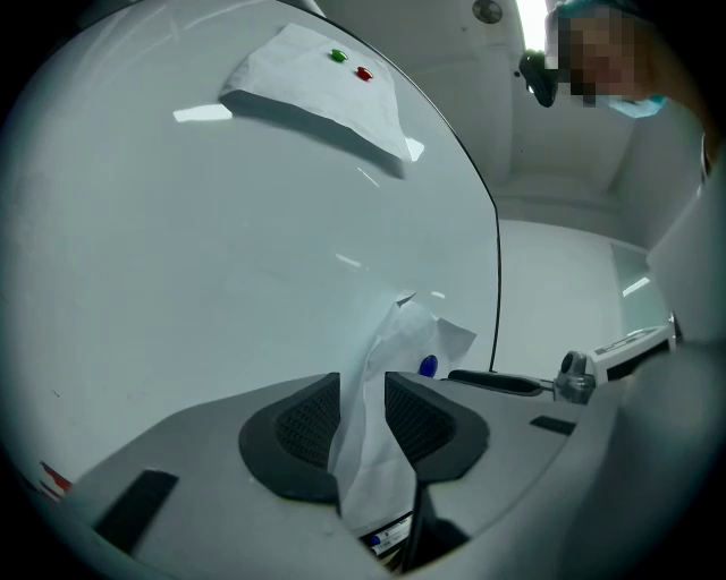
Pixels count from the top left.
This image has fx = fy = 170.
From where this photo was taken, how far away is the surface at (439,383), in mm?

80 millimeters

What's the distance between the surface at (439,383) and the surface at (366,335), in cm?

6.5 centimeters

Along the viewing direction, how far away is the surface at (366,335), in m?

0.131 meters

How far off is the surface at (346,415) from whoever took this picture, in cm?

11.4 centimeters

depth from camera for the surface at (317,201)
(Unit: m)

0.113 meters

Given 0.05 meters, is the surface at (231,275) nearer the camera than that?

No

